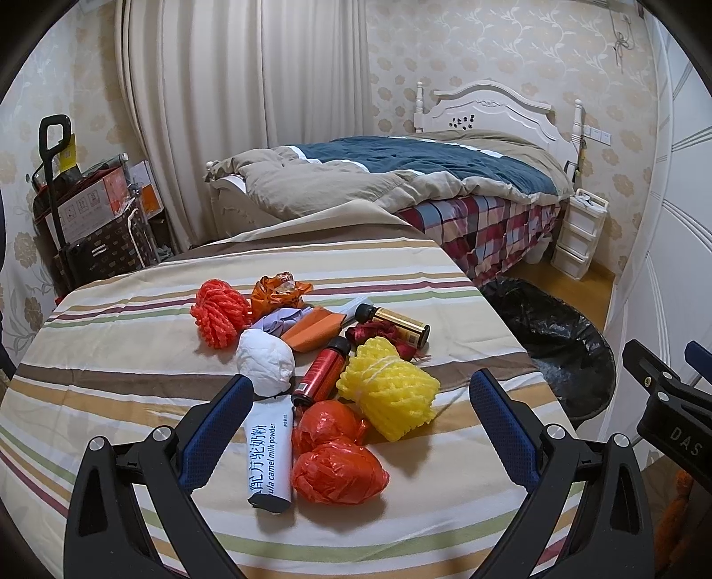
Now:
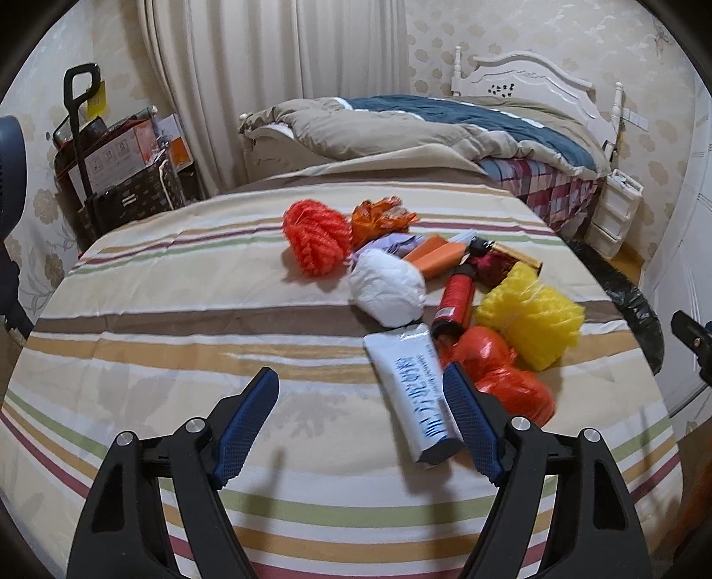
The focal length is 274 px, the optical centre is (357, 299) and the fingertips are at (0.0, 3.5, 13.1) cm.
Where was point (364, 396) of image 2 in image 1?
[237, 453]
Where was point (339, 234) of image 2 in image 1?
[232, 314]
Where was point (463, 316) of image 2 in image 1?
[315, 391]
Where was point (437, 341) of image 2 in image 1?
[294, 411]
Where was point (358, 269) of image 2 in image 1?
[238, 347]
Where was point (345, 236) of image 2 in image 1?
[237, 314]
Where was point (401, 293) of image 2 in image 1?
[265, 371]
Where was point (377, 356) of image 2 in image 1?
[245, 422]
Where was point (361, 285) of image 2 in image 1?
[240, 361]
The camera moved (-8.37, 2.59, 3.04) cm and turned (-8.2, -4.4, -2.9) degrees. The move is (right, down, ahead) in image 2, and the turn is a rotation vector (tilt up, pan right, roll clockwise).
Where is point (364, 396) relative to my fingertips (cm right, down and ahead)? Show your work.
Same point in image 1: (237, 453)
Lens distortion: too large to triangulate
Estimated depth ≈ 15.1 cm
Right of the camera ≈ 0.4 cm
Down from the camera ≈ 5.6 cm
Offset = (right, down, depth) − fingertips = (0.4, 5.6, 15.1) − (0.0, 3.5, 13.1) = (0.4, 2.1, 2.0) cm
Between the fingers? no
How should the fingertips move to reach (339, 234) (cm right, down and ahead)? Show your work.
Same point in image 1: (232, 314)
Lens distortion: too large to triangulate
Estimated depth ≈ 21.6 cm
Right of the camera = (x − centre x) × depth ÷ focal length = (339 − 357) × 21.6 ÷ 274 = -1.4 cm
Down from the camera = (y − centre y) × depth ÷ focal length = (234 − 299) × 21.6 ÷ 274 = -5.1 cm
Offset = (right, down, depth) − fingertips = (-1.4, -5.1, 21.6) − (0.0, 3.5, 13.1) = (-1.4, -8.6, 8.5) cm
Between the fingers? no
